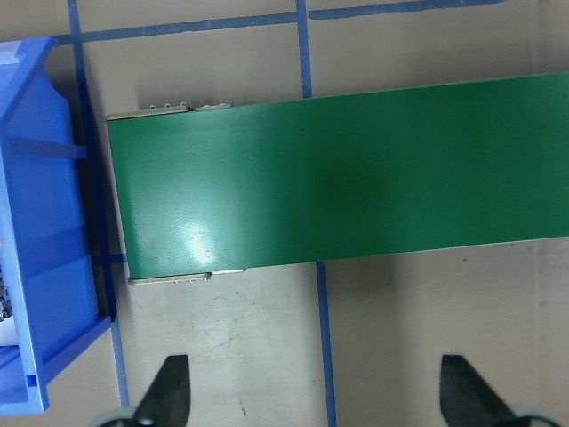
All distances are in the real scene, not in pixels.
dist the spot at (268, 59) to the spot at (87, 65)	0.193 m
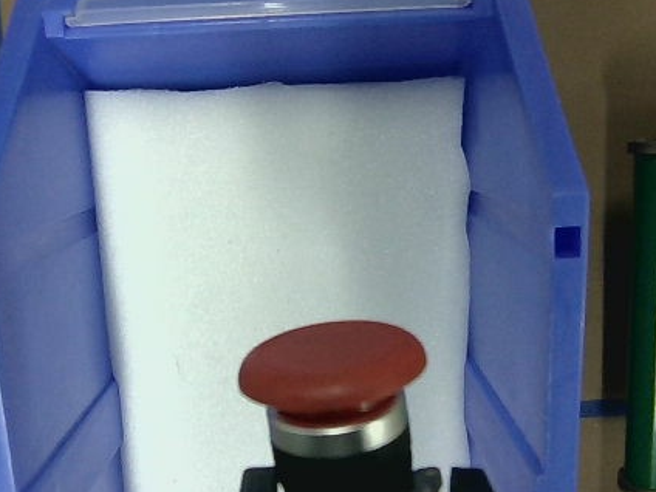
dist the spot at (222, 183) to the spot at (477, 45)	0.125 m
